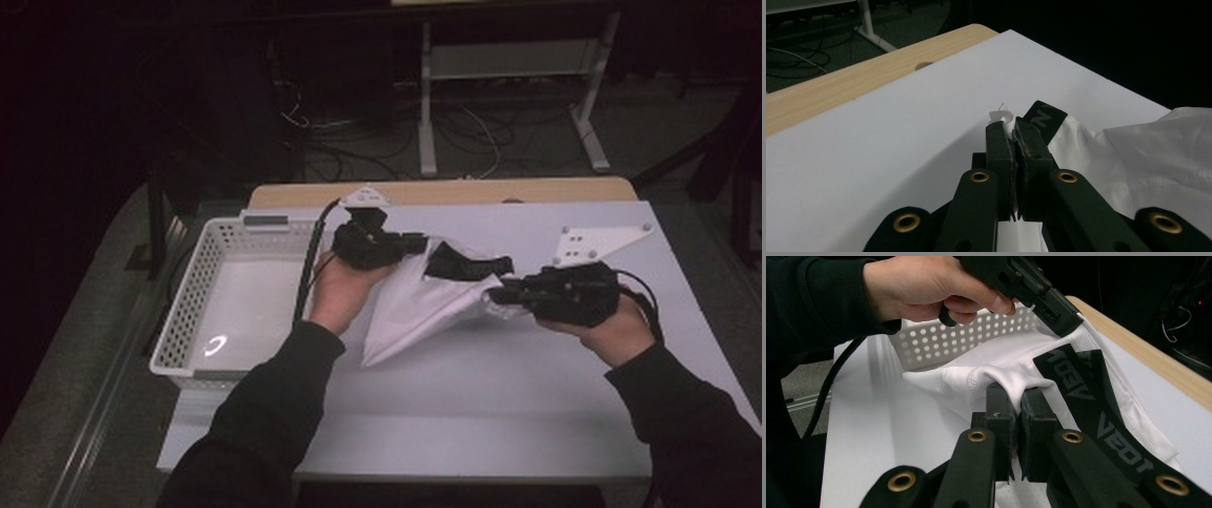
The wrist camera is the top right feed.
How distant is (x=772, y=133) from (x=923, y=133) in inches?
6.98

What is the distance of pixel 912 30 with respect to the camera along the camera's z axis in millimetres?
1807

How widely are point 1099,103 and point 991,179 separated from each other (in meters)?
0.396

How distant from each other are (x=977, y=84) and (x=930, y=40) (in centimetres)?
18.7

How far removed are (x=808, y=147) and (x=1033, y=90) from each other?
0.323 metres

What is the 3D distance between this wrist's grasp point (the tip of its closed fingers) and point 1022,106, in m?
0.254

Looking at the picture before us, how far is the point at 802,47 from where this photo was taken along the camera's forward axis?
140.0cm

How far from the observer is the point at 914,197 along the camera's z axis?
231 mm

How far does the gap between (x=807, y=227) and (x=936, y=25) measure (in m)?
1.998

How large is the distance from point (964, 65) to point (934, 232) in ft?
1.223

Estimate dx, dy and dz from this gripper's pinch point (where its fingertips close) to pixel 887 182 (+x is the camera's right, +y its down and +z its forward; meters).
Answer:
(-0.116, 0.051, 0.124)

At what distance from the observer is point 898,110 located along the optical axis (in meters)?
0.308

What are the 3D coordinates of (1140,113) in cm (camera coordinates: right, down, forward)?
(27.7, -2.2, 41.4)

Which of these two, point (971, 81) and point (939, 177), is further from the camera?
point (971, 81)

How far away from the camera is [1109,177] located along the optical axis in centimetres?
23.4

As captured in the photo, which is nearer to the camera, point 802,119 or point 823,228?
point 823,228

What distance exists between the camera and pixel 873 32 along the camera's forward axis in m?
1.666

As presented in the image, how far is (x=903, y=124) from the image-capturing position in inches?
11.54

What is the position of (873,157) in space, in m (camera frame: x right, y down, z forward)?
(-0.129, 0.035, 0.254)

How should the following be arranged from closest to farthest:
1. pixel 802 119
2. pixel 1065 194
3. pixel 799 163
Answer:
pixel 1065 194
pixel 799 163
pixel 802 119

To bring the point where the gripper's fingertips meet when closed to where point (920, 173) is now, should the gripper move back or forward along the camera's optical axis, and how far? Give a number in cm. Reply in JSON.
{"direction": "forward", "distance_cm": 13.7}

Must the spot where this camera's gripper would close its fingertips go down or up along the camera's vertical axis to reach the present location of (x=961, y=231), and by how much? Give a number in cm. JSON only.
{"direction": "down", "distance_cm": 1.7}

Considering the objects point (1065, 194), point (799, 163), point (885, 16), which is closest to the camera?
point (1065, 194)

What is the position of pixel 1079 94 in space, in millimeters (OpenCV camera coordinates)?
(166, -57, 416)

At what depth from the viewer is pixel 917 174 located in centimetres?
24.8

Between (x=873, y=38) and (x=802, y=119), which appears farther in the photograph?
(x=873, y=38)

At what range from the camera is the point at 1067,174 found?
0.076 metres
